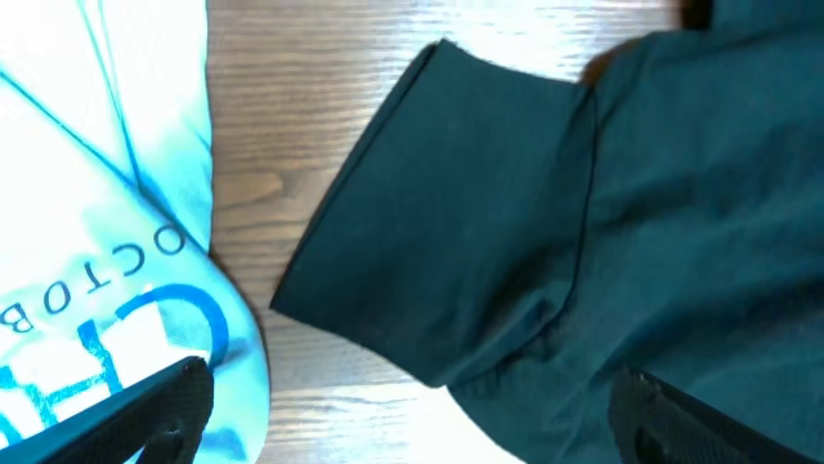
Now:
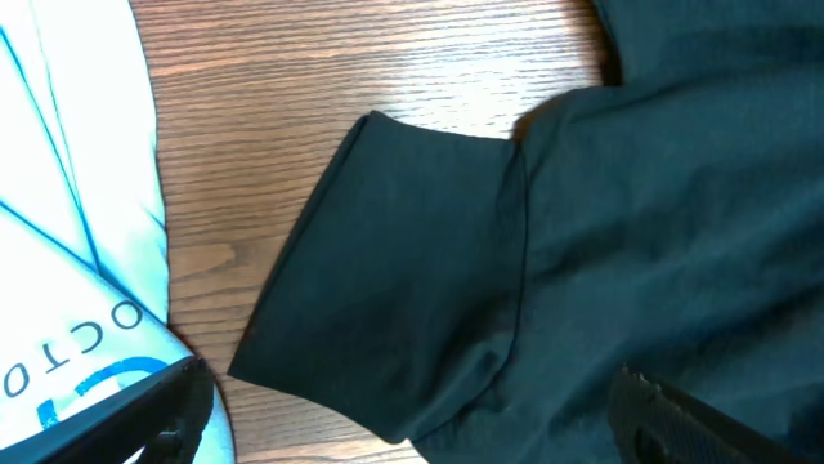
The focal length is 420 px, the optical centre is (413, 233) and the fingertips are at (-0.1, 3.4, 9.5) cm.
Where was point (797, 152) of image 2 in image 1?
out of view
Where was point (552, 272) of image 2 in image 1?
[616, 223]
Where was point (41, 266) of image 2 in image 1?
[83, 180]
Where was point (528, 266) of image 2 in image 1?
[589, 215]
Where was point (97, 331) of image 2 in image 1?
[138, 255]
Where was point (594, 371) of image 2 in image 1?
[641, 328]
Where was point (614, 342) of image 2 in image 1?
[664, 299]
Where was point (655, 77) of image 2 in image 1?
[746, 22]
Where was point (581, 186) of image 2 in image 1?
[654, 135]
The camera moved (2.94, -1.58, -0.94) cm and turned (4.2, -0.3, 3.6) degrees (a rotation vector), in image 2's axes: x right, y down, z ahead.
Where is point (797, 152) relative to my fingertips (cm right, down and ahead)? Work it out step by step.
Same point in image 1: out of view, so can't triangulate
Depth ≈ 22.2 cm
Right of the camera ≈ 20.6 cm
Down from the camera ≈ -4.3 cm
From the fingertips = (right, down, depth) − fingertips = (20.6, -4.3, 22.2) − (-0.1, 3.4, 9.5) = (20.7, -7.7, 12.7) cm
Between the fingers? no
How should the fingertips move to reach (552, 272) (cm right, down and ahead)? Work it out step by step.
Same point in image 1: (616, 223)
Lens distortion: small
Without the rotation = (616, 223) rotated by (-4.2, 0.3, -3.6) degrees = (619, 241)
Disparity in x = 619 − 552 = 67 px
Pixels from centre = 619 − 413 = 206 px
Depth = (focal length × move right − pixels from centre × move ahead) / disparity = (420 × 2.94 − 206 × (-0.94)) / 67 = (1234.8 − (-193.64)) / 67 = 1428.44 / 67 = 21.3 cm
Right of the camera = (x − centre x) × depth / focal length = (552 − 413) × 21.3 / 420 = 7.0 cm
Down from the camera = (y − centre y) × depth / focal length = (272 − 233) × 21.3 / 420 = 2.0 cm
From the fingertips = (right, down, depth) − fingertips = (7.0, 2.0, 21.3) − (-0.1, 3.4, 9.5) = (7.1, -1.4, 11.8) cm
Between the fingers? no
